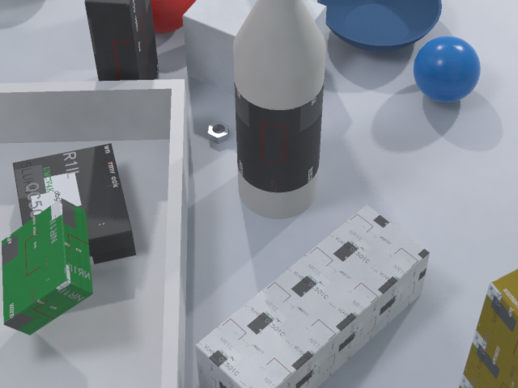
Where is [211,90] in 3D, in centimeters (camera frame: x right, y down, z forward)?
(-4.9, -10.7, 110.0)

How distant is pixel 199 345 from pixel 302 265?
112mm

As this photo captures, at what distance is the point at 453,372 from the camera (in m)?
0.895

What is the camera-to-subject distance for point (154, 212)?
39.32 inches

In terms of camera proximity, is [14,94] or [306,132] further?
[14,94]

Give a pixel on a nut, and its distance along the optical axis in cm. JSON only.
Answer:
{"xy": [218, 128], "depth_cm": 106.1}

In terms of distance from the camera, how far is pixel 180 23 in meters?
1.124

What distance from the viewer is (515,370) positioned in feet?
2.018

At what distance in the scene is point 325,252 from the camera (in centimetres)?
89.4

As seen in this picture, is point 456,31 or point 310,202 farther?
point 456,31

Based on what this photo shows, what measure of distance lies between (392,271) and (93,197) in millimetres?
279

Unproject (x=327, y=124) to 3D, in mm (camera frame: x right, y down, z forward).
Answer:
(69, -69, 1069)

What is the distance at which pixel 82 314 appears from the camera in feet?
3.050

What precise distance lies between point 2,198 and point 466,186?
441mm

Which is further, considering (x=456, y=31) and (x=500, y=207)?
(x=456, y=31)

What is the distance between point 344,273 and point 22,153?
14.18 inches

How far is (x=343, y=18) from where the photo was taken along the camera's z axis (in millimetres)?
1157

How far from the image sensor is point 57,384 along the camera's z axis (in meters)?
0.888
